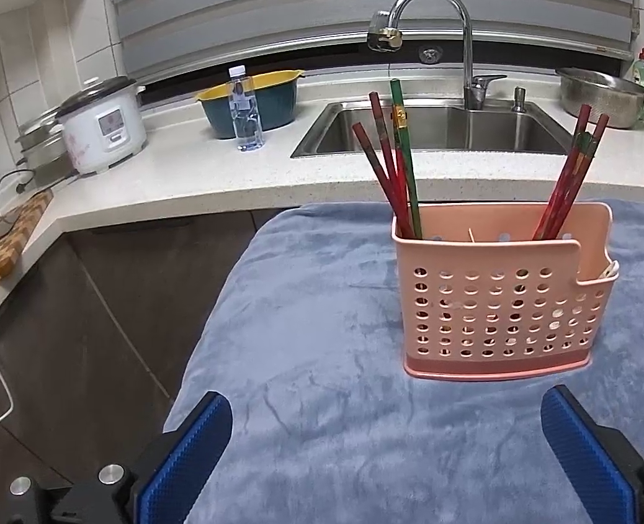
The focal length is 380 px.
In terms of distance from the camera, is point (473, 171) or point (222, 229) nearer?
point (473, 171)

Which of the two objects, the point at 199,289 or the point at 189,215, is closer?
the point at 189,215

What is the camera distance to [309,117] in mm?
913

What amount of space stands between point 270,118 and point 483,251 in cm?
72.8

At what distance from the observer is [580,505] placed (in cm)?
19.2

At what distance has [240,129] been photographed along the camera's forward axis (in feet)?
2.46

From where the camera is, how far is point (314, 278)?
480mm

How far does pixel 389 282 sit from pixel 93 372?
32.11 inches

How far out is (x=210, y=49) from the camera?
104.5 centimetres

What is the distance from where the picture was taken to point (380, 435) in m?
0.29

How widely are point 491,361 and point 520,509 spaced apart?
5.26 inches

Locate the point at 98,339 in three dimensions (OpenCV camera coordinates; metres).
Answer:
(-0.592, 0.191, 0.864)

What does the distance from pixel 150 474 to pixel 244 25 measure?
1212 millimetres

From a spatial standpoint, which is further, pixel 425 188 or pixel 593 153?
pixel 425 188

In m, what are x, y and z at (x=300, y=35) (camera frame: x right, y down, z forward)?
(-0.087, -0.668, 0.989)

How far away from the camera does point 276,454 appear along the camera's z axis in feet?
0.95

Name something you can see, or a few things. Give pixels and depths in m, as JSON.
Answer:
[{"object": "steel sink", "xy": [432, 128], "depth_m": 0.962}, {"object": "rice cooker", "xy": [100, 125], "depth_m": 0.832}, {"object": "pink perforated utensil basket", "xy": [497, 305], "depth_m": 0.268}]

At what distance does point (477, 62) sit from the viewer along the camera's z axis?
3.173ft
